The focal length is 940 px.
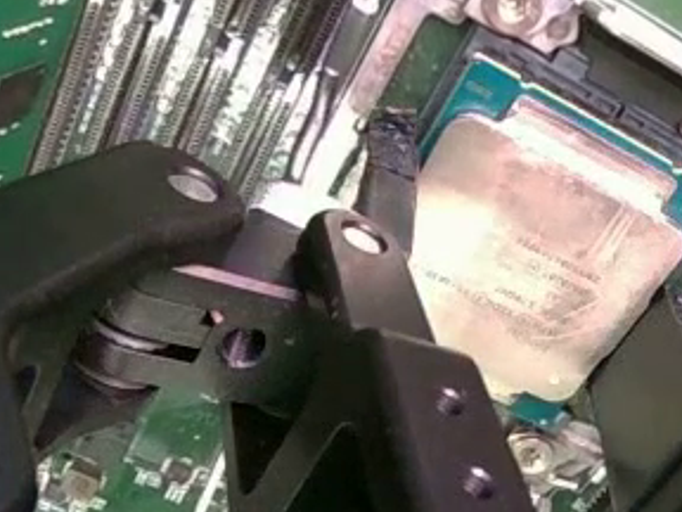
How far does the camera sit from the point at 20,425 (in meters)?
0.069

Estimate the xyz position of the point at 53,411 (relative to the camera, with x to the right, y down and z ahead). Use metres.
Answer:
(-0.029, 0.016, 0.098)

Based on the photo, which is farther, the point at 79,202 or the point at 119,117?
the point at 119,117

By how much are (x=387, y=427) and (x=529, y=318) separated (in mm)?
74

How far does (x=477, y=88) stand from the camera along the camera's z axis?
0.138 metres

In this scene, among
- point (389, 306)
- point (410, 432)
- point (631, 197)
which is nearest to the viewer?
point (410, 432)

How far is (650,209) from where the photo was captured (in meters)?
0.139

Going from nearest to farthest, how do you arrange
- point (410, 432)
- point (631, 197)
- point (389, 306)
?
point (410, 432) < point (389, 306) < point (631, 197)

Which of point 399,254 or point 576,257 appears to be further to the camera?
point 576,257

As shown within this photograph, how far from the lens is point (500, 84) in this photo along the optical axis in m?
0.138

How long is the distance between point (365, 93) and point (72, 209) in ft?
0.210

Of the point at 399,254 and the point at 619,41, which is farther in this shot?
the point at 619,41

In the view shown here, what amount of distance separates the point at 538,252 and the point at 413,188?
0.079 ft

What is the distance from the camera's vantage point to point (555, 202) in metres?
0.139

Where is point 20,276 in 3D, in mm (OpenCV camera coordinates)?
(-27, 2, 83)

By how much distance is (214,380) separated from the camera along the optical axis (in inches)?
4.20

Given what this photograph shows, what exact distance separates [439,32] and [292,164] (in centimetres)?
3.2

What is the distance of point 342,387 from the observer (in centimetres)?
9.1

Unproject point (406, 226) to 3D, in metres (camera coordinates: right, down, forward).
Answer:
(0.009, -0.004, 0.125)

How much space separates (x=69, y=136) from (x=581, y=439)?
10.4cm

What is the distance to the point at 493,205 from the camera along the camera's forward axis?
0.459ft

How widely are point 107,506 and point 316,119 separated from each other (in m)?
0.099

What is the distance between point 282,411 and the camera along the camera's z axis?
11.1 cm
